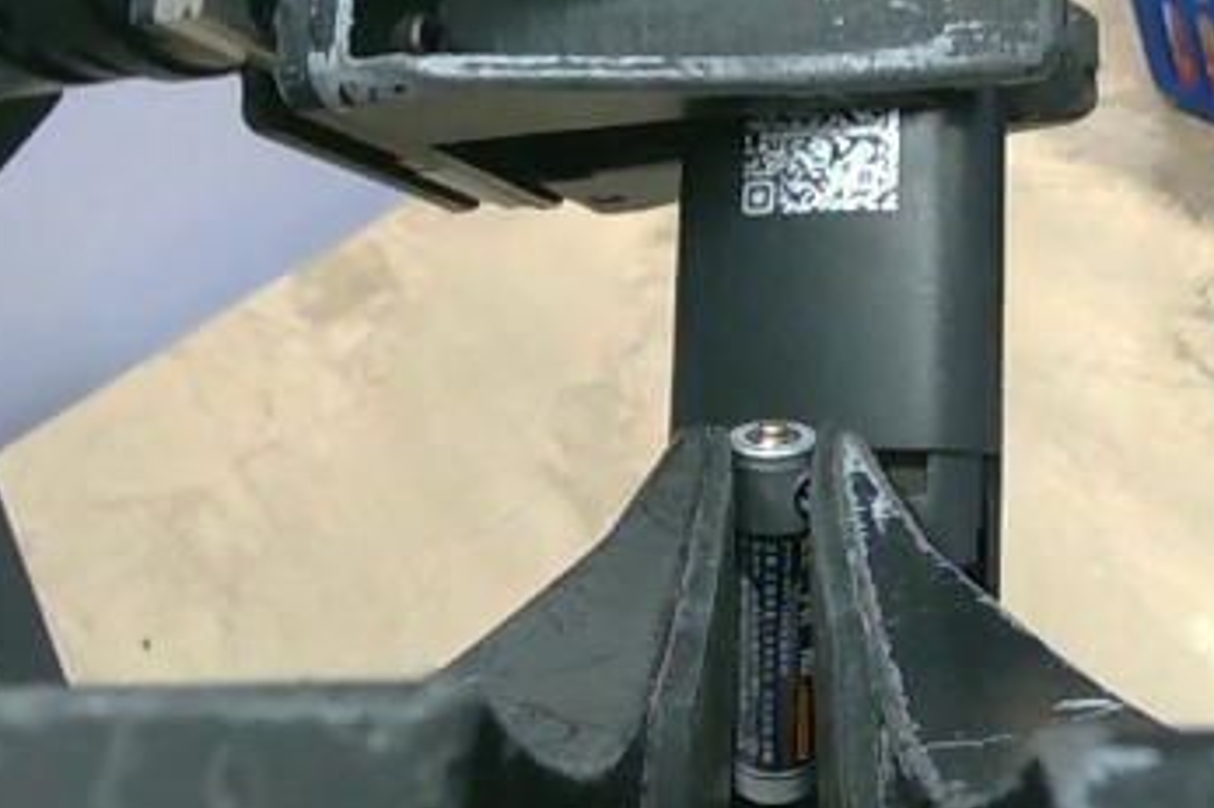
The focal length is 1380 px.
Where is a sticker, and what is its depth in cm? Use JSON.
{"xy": [809, 162], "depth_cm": 15.8}
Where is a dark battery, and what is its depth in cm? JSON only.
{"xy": [778, 767], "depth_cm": 13.3}
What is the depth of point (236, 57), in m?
0.158
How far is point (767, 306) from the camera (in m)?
0.157
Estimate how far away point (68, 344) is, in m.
0.570
